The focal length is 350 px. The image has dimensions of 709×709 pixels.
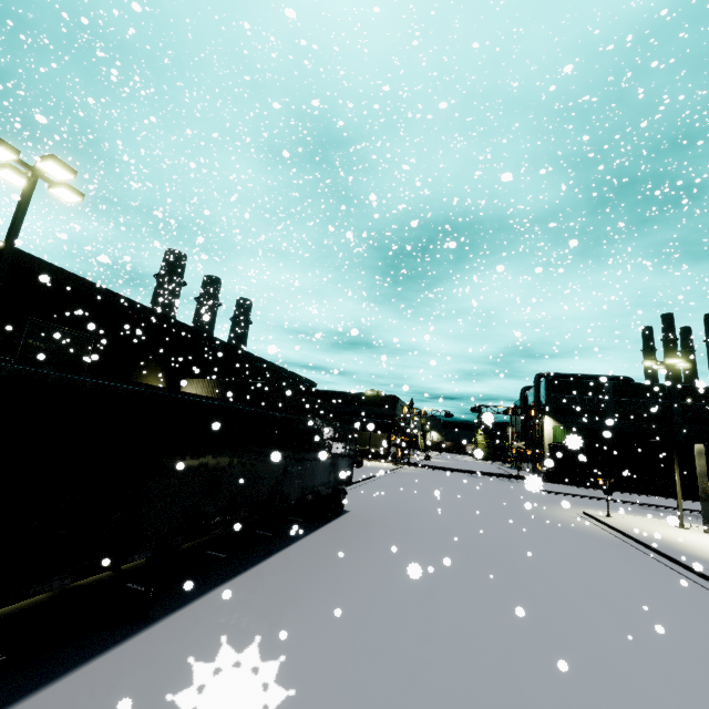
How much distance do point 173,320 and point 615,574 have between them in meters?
27.7

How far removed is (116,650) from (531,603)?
8785 millimetres

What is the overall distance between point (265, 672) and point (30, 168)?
47.5 feet

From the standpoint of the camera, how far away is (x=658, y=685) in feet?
19.5

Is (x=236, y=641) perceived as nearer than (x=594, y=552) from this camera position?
Yes

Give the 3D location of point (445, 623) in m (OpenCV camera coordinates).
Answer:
(1.88, 5.53, 7.29)

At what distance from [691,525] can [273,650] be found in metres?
28.2

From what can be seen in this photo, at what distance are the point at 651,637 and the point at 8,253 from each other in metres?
18.2

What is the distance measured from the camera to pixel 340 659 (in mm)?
5754

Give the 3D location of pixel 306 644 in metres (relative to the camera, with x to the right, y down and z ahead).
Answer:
(-0.83, 4.96, 6.07)

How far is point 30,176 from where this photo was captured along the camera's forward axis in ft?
33.1

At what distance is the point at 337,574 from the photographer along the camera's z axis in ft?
30.3

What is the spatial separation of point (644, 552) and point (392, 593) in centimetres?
1324

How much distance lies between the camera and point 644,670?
6340mm

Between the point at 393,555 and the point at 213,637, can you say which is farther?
the point at 393,555

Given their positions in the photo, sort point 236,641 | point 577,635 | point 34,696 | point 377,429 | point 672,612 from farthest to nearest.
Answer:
point 377,429, point 672,612, point 577,635, point 236,641, point 34,696

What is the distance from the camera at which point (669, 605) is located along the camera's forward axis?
9.51 m

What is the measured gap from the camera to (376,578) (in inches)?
363

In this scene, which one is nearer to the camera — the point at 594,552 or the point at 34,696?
the point at 34,696

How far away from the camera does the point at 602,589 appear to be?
33.2 ft

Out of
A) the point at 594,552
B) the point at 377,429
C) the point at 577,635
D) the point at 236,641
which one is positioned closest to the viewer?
the point at 236,641

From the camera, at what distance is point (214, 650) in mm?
5637

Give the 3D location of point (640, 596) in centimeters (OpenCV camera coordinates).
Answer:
(803, 679, 994)
